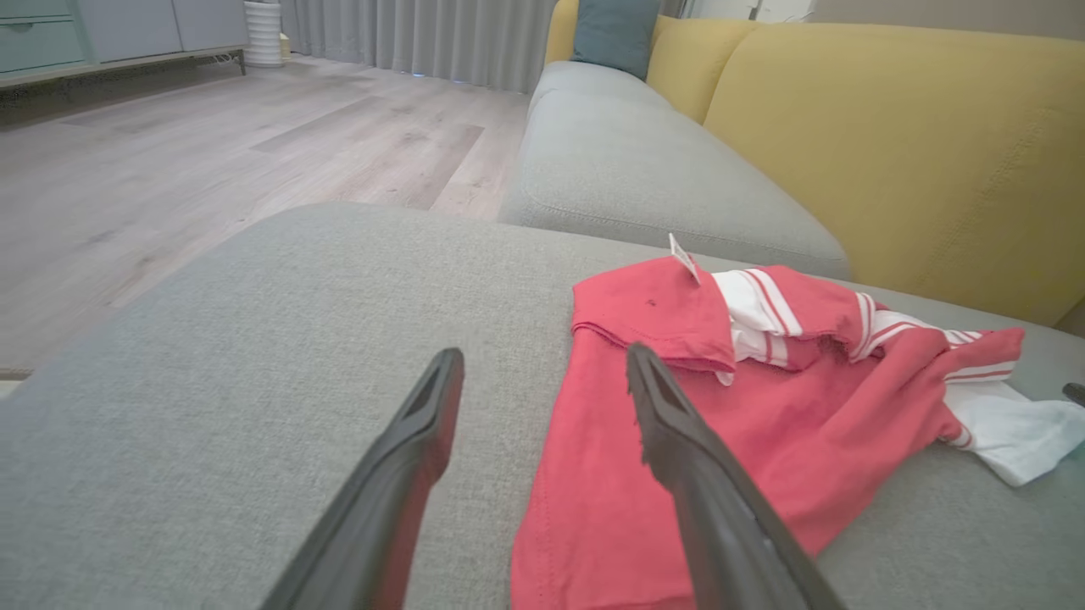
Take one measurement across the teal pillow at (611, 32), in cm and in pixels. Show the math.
Real span ≈ 43.8 cm
Edges: (576, 25), (650, 40)
Apparent span = √((650 - 576)² + (40 - 25)²) = 76 px
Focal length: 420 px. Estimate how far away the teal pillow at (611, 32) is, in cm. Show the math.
Depth = focal length · real span / apparent span = 420 · 43.8 / 76 = 242.1 cm
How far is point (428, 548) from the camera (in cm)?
16.8
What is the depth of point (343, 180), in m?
1.380
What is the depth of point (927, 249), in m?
0.583
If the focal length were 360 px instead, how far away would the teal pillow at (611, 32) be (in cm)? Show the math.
Depth = focal length · real span / apparent span = 360 · 43.8 / 76 = 207.5 cm
